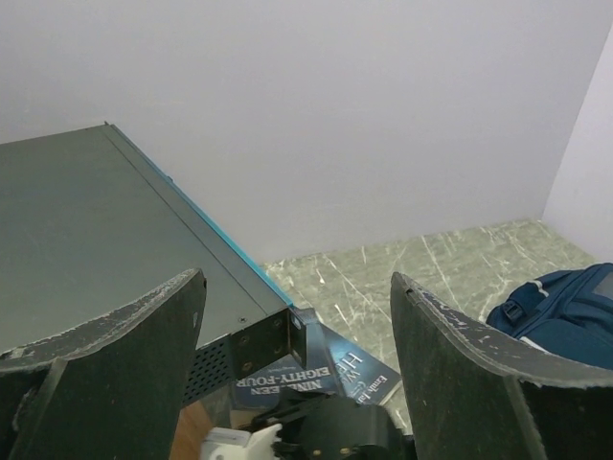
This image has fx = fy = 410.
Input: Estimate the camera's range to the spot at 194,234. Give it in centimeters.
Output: ~33.5 cm
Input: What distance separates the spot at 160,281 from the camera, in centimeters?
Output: ~28.6 cm
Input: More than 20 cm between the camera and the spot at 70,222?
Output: yes
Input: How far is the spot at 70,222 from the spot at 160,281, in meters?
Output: ~0.124 m
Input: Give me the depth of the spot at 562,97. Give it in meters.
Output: ~0.862 m
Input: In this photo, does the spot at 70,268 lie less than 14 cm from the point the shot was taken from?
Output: no
